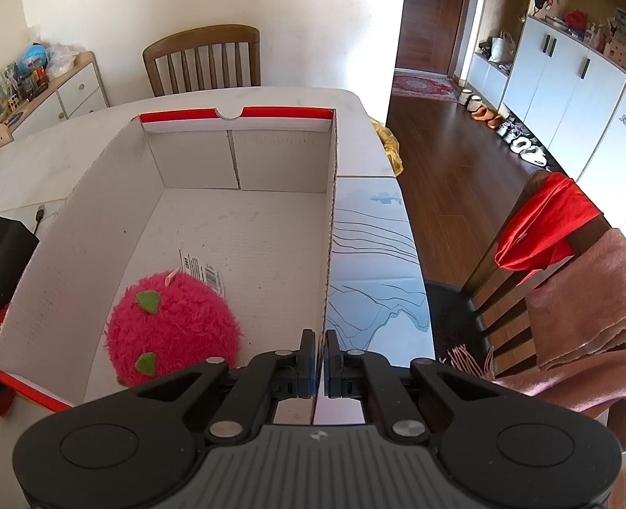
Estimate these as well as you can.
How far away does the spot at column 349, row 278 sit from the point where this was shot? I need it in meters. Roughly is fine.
Approximately 0.28 metres
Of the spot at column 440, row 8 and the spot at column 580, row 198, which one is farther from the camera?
The spot at column 440, row 8
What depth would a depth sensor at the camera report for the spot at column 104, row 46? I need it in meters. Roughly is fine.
Approximately 0.86 metres
